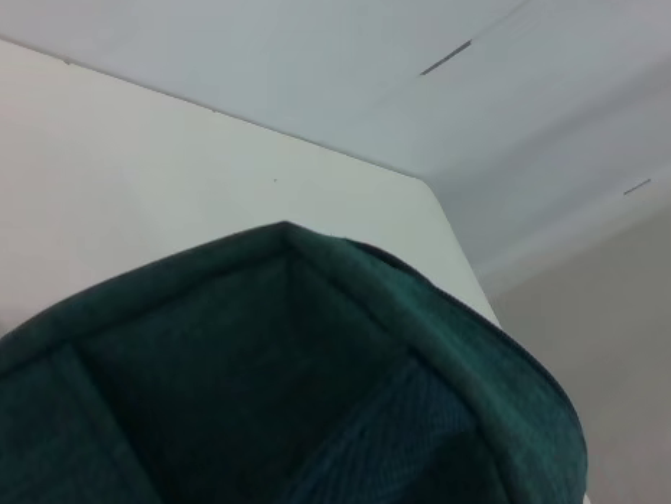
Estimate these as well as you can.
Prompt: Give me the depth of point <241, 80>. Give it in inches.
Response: The camera sees point <241, 80> at a depth of 22.2 in.

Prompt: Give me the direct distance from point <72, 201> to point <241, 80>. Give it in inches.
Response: The vector from point <72, 201> to point <241, 80> has a length of 7.0 in.

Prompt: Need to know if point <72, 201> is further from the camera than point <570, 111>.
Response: No.

